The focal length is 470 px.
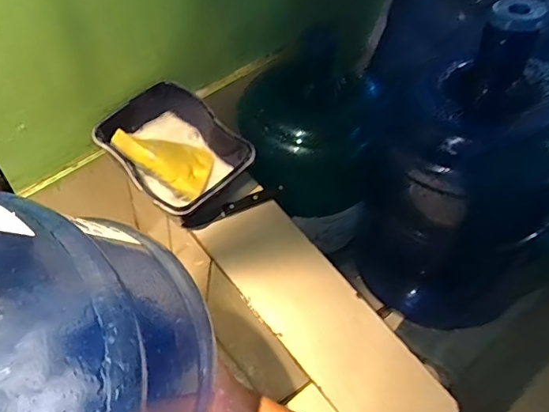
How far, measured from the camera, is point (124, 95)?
71.2 centimetres

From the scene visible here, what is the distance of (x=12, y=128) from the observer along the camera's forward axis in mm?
573

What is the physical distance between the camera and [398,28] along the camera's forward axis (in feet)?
2.833

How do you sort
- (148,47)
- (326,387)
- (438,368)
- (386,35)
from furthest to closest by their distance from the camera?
(386,35) > (438,368) > (148,47) > (326,387)

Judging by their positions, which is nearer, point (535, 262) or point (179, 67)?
point (179, 67)

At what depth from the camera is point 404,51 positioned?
0.864 metres

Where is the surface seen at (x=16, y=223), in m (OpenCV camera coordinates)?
(-0.142, 0.009, 0.239)

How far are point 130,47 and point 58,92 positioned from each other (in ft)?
0.424

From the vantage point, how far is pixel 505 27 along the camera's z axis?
0.555 m

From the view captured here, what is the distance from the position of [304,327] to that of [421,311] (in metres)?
0.406

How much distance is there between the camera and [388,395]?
0.624 metres

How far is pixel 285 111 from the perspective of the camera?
80.6 cm

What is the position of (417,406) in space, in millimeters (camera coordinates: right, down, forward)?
(182, 260, 621)

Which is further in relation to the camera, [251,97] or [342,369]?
[251,97]

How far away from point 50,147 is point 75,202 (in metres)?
0.131

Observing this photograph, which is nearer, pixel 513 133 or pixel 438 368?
pixel 513 133

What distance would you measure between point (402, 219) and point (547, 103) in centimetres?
30.1

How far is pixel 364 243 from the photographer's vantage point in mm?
927

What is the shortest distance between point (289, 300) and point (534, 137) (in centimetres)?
37.6

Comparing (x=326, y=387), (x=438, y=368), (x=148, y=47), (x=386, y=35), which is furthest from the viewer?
(x=386, y=35)

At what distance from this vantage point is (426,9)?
796 millimetres

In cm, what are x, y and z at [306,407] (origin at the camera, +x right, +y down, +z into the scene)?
(3.8, 25.8, 59.2)

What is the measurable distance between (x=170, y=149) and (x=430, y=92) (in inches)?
14.08
